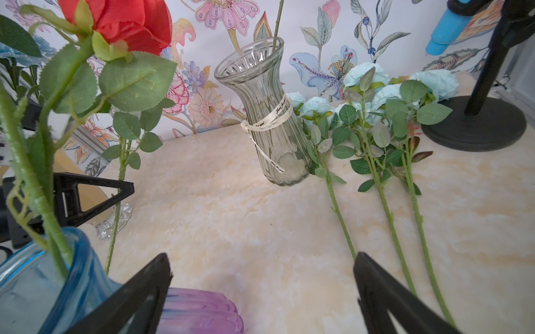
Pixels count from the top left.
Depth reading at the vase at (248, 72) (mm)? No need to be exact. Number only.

213

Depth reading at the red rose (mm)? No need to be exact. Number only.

142

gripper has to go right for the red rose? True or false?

False.

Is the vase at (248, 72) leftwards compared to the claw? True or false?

True.

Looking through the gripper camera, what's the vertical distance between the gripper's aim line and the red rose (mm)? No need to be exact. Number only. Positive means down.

-112

